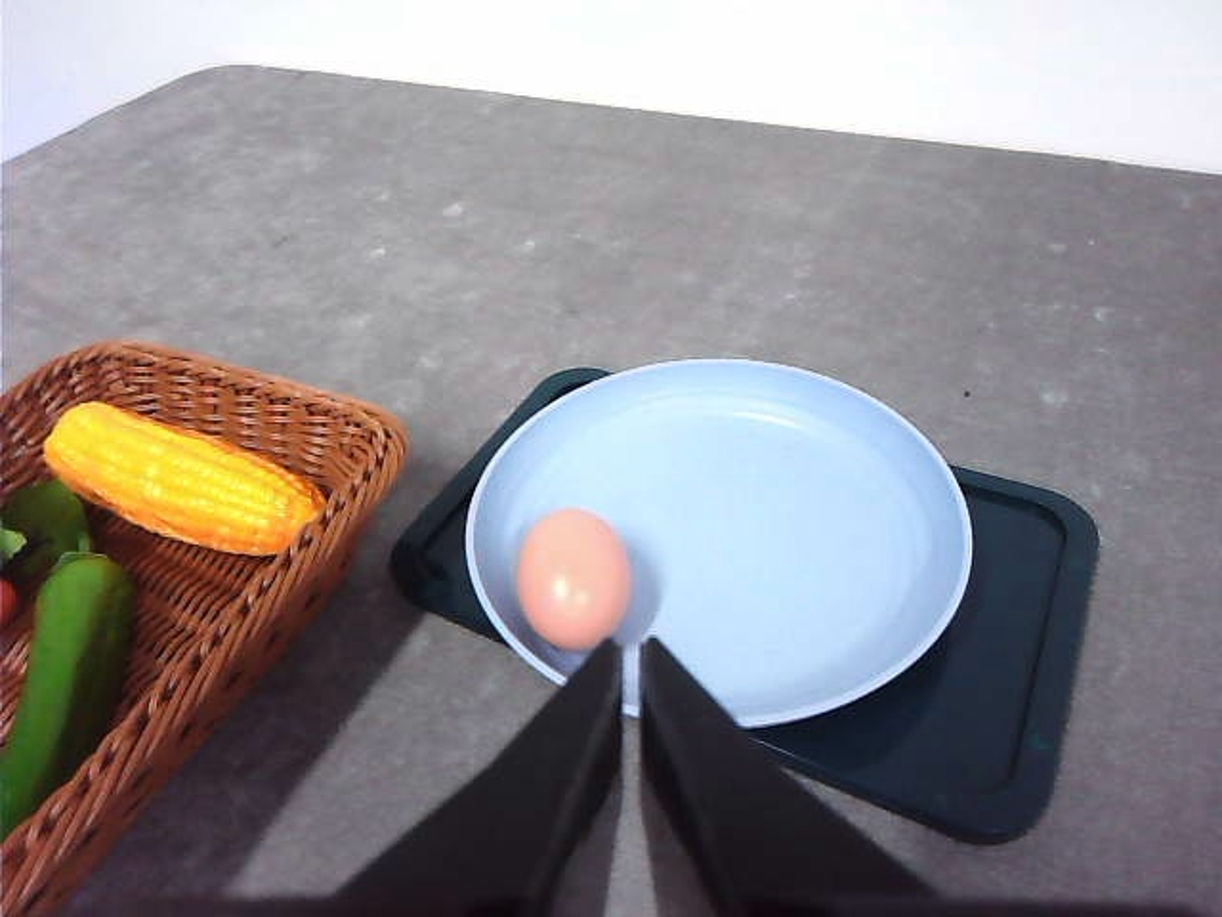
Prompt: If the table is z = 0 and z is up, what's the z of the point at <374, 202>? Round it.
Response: It's 0 inches up.

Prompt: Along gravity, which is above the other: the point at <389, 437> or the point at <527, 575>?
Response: The point at <389, 437> is higher.

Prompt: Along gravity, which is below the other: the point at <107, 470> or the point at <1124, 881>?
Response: The point at <1124, 881> is lower.

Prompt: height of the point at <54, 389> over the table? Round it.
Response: It's 2 inches up.

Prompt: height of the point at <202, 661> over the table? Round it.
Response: Its height is 2 inches.

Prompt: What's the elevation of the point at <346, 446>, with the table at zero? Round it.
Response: Its height is 2 inches.

